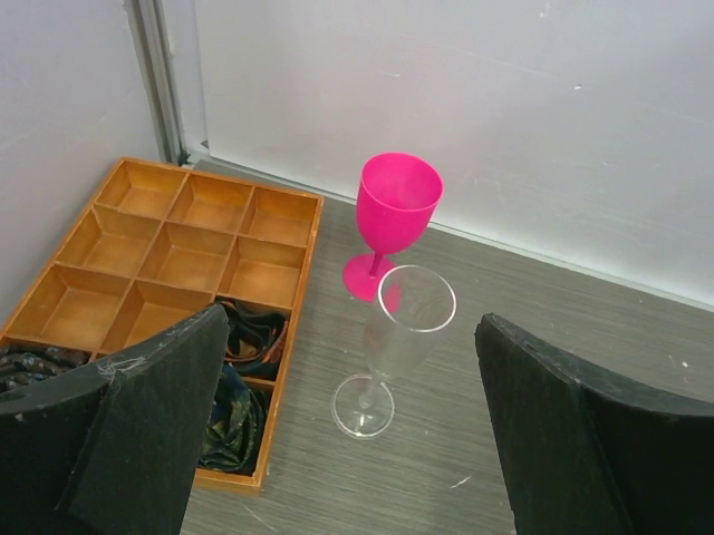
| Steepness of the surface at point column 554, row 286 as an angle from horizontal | 0 degrees |
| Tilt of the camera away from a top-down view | 38 degrees |
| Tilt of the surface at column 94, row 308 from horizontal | 3 degrees |
